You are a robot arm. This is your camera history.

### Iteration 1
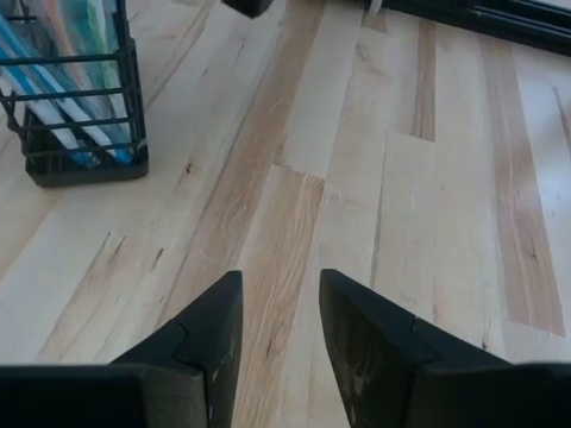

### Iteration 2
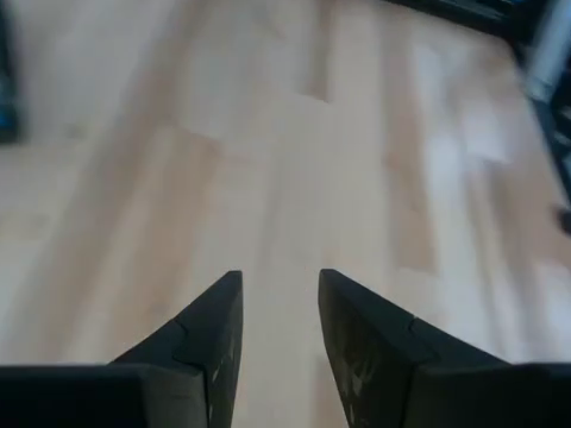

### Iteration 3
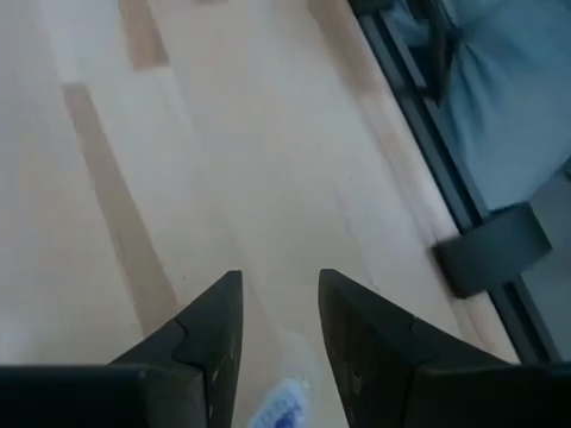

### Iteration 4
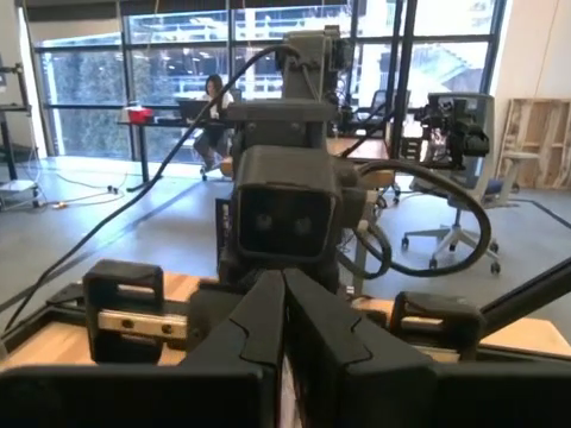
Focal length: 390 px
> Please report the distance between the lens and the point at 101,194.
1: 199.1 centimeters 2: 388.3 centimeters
2: 388.3 centimeters
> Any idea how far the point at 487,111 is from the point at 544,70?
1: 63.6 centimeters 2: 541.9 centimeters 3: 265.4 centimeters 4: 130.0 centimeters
3: 265.4 centimeters
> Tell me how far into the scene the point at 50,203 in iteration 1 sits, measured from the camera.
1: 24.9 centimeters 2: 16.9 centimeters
1: 24.9 centimeters
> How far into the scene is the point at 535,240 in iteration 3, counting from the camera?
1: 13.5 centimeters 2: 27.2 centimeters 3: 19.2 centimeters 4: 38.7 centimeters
3: 19.2 centimeters
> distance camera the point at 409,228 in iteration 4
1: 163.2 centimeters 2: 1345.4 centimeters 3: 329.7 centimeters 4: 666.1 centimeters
3: 329.7 centimeters
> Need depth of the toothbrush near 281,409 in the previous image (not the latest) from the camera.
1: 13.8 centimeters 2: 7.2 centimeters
1: 13.8 centimeters
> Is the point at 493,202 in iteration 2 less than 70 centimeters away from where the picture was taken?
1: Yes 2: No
1: Yes
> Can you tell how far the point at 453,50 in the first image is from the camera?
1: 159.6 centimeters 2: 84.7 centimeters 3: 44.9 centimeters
3: 44.9 centimeters
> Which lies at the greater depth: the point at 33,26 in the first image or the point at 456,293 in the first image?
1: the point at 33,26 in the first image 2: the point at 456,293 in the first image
2: the point at 456,293 in the first image
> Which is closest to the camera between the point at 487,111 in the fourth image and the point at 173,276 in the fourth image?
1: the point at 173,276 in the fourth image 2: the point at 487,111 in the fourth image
1: the point at 173,276 in the fourth image
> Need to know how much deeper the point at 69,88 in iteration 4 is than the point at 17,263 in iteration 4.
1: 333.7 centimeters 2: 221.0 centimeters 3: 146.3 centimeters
2: 221.0 centimeters
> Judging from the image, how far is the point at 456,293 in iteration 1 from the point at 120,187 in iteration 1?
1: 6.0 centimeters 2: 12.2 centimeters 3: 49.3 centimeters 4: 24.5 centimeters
4: 24.5 centimeters
